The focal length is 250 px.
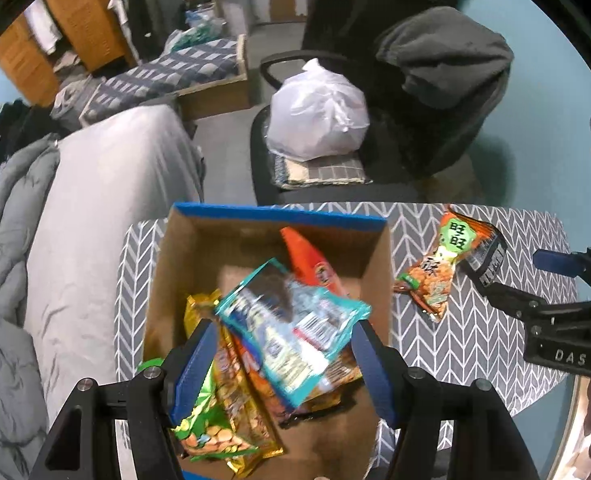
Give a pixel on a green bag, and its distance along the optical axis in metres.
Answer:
[204, 427], 0.170 metres

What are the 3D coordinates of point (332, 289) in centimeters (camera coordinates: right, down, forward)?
(3.8, 5.1, 25.0)

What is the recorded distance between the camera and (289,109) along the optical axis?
53.1cm

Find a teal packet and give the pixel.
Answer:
(289, 325)

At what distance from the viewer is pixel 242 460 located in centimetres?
18.9

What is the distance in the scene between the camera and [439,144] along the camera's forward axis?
41.4cm

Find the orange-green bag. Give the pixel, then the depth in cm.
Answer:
(439, 269), 27.7 cm

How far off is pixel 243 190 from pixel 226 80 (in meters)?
0.664

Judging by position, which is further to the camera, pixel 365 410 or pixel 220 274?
pixel 220 274

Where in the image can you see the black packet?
(487, 261)

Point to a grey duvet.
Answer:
(11, 214)

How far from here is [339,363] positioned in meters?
0.199

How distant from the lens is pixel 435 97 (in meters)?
0.396

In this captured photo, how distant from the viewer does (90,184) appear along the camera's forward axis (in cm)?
71.1

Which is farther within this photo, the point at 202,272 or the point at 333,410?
the point at 202,272

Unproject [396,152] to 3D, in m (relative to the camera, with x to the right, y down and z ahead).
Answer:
(0.303, -0.267, 0.673)

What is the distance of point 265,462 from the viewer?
222mm

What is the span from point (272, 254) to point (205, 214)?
11.2 cm

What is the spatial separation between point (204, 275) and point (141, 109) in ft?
3.303

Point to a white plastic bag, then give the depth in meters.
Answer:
(317,115), 0.525 meters

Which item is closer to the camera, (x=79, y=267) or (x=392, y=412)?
(x=392, y=412)

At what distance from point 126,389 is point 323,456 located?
0.318 m

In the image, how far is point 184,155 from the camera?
1005 millimetres
